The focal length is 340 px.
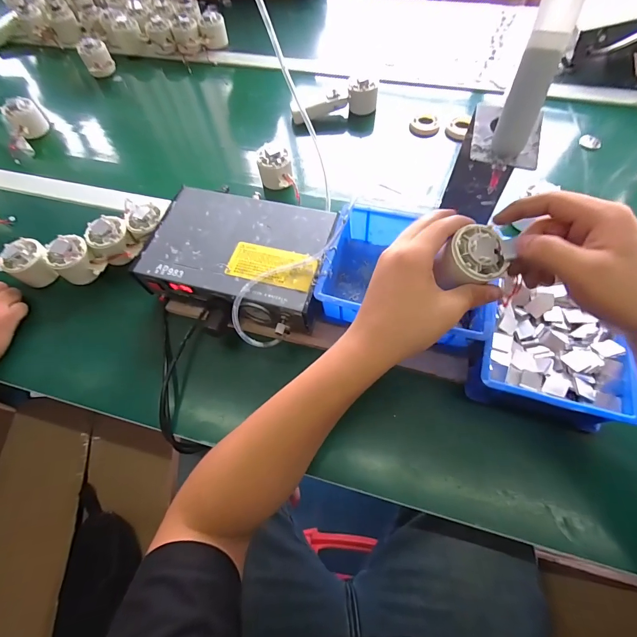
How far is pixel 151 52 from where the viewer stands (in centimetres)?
73.2

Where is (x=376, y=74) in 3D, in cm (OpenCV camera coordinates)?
(11.4, -48.2, 68.3)

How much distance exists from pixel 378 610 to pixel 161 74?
1082 mm

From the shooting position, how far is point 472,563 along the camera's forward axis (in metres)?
0.45

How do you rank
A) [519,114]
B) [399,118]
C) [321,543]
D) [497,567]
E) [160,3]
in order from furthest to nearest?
[321,543], [160,3], [399,118], [497,567], [519,114]

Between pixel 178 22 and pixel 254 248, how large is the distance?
1.991ft

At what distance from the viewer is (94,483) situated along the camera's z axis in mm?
723

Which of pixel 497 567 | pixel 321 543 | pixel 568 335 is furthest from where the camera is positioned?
pixel 321 543

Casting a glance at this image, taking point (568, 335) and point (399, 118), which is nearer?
point (568, 335)

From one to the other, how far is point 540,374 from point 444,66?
0.65 meters

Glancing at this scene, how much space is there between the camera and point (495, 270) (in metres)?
0.32

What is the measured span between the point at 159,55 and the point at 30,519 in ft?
3.53

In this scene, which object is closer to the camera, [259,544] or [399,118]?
[259,544]

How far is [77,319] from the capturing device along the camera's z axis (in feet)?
1.70

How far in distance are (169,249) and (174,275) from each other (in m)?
0.04

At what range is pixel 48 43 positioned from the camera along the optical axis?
2.377ft

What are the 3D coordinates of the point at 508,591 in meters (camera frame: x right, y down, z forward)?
(0.242, 0.348, 0.439)

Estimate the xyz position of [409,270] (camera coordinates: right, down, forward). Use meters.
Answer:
(0.076, -0.040, 0.286)

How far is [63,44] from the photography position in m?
0.74

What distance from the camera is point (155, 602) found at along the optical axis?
0.26 metres

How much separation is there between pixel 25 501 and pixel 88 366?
51.8cm

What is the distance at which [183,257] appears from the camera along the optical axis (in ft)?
1.40

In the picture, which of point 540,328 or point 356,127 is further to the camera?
point 356,127
